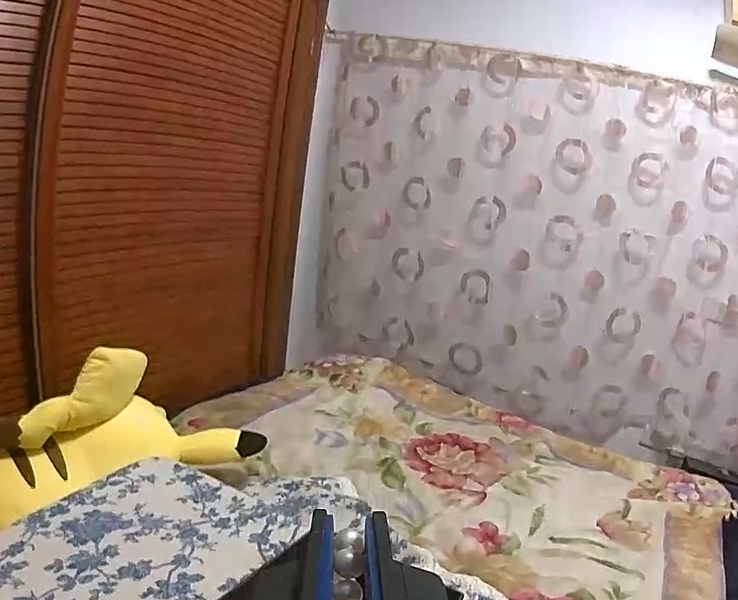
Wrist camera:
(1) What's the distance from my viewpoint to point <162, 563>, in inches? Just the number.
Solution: 14.0
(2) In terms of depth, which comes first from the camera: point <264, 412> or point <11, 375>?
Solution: point <11, 375>
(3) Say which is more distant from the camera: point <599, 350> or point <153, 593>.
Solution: point <599, 350>
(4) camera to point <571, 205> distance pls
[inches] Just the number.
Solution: 76.0
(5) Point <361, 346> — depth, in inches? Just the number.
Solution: 94.8
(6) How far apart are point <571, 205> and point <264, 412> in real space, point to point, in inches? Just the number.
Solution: 58.0
